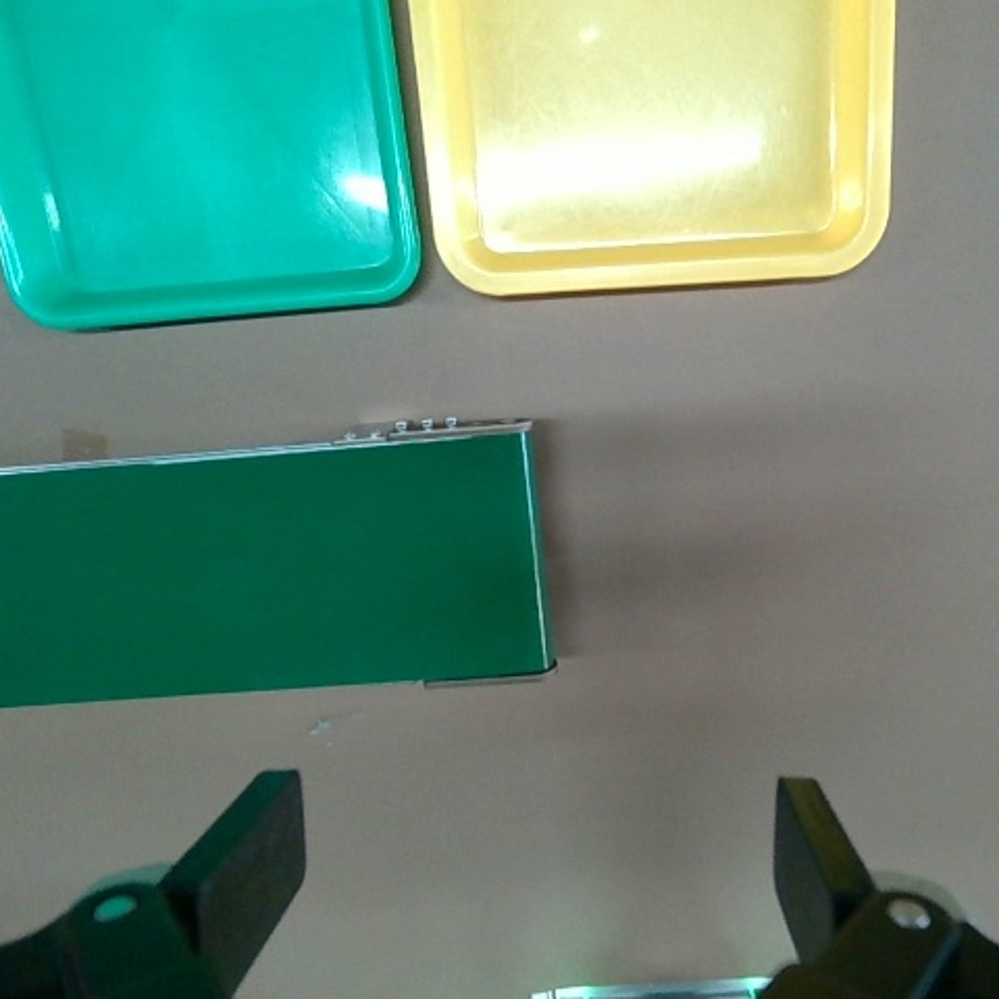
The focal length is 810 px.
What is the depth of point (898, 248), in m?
0.50
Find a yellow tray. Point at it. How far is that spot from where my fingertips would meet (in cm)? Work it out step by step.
Where the fingertips would meet: pixel (547, 796), depth ≈ 16.4 cm
Yellow tray: pixel (621, 144), depth ≈ 48.1 cm
Ahead = object depth − fingertip depth = 48.1 − 16.4 = 31.7 cm
Right of the fingertips ≈ 2.3 cm
Down from the fingertips ≈ -27.5 cm
Distance = √(ahead² + right² + down²) = √(31.7² + 2.3² + (-27.5)²) = 42.0 cm
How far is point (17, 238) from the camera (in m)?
0.48
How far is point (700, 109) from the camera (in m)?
0.47
